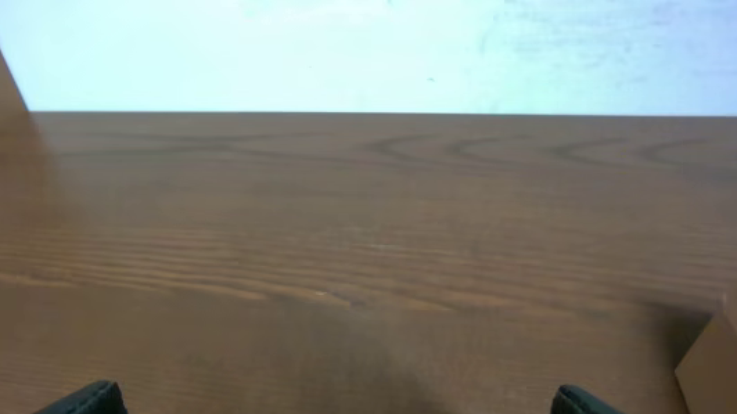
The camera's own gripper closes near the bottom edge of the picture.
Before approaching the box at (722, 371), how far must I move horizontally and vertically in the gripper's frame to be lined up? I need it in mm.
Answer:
Right: 199 mm / down: 82 mm
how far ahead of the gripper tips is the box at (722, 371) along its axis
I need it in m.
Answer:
Approx. 0.105 m
